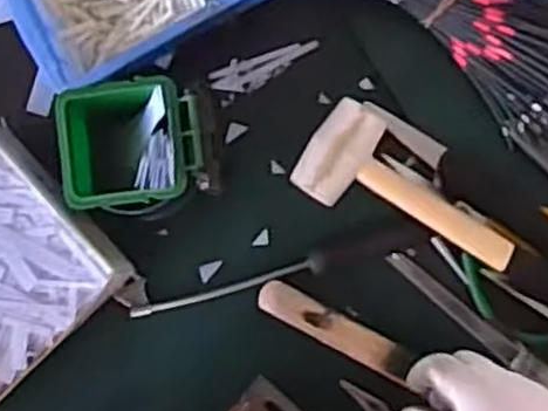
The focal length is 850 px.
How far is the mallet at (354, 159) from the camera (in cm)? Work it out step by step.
Endpoints: (295, 163), (515, 247)
Actual size ≈ 17.9 cm
Size in pixels = √((515 - 295)² + (247 - 163)²) = 235 px
Depth = focal length × actual size / size in pixels = 850 × 17.9 / 235 = 64.7 cm
